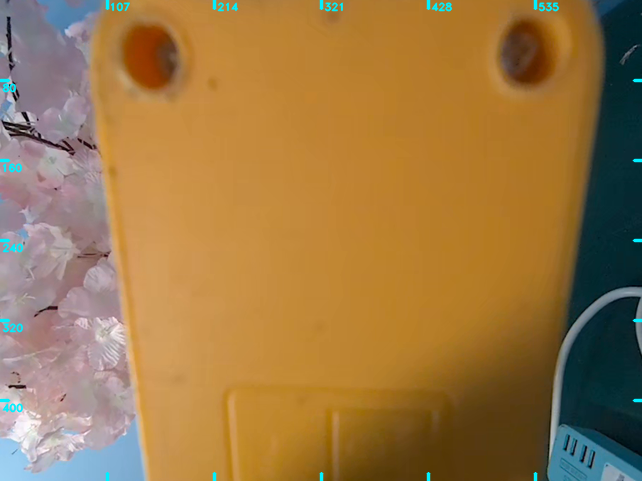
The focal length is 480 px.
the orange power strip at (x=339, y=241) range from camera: 0.057 meters
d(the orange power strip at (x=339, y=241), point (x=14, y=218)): 0.399 meters
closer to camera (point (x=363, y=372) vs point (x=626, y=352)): Point (x=363, y=372)
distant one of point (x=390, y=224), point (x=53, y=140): Point (x=53, y=140)
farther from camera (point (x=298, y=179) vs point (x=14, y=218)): Point (x=14, y=218)
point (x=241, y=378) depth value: 0.062 meters
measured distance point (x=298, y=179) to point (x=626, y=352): 0.418 meters
